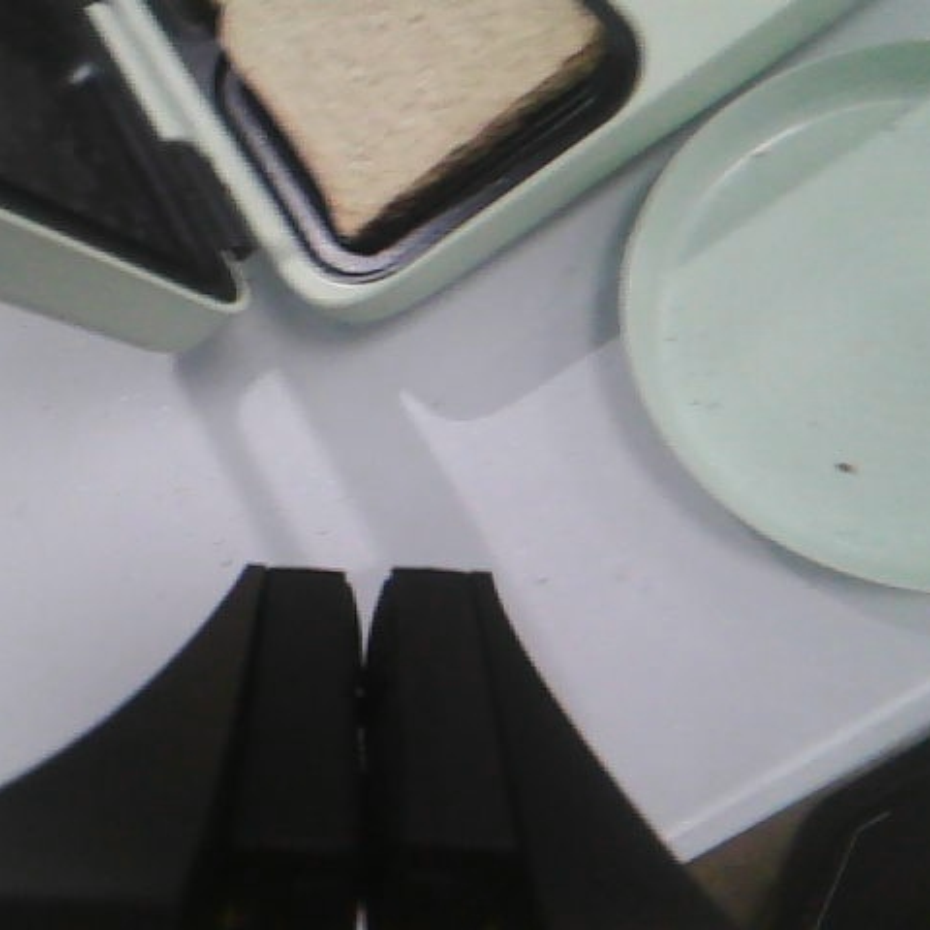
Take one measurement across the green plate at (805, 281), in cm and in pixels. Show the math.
Actual size: about 17.0 cm
Edges: (805, 66), (805, 555)
Size in pixels = 555 - 66 = 489 px
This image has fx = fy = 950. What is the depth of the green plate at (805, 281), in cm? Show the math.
Depth = focal length * actual size / size in pixels = 950 * 17.0 / 489 = 33.0 cm
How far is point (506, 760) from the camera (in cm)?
8.1
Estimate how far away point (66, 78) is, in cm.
31.9
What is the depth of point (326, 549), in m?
0.375
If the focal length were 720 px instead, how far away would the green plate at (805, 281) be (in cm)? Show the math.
Depth = focal length * actual size / size in pixels = 720 * 17.0 / 489 = 25.0 cm
